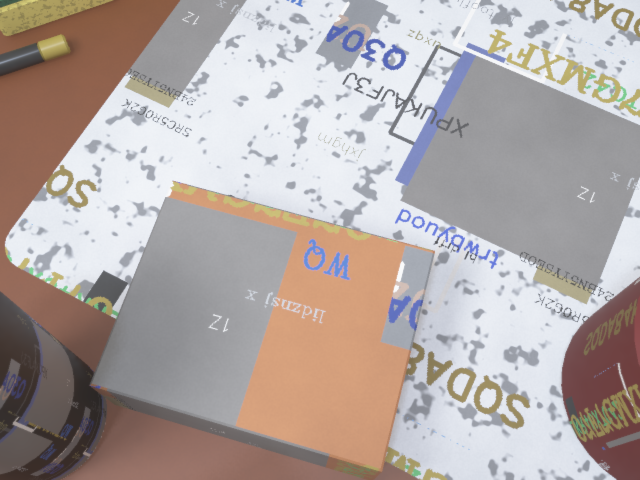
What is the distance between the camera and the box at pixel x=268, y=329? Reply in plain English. Around 0.273 m.
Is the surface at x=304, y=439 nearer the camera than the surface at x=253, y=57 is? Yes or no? Yes.
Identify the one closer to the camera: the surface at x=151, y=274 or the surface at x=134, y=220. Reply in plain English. The surface at x=151, y=274, I think.
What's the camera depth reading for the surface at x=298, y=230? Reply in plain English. Maybe 0.288 m.
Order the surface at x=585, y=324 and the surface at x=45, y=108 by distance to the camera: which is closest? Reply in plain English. That would be the surface at x=585, y=324.
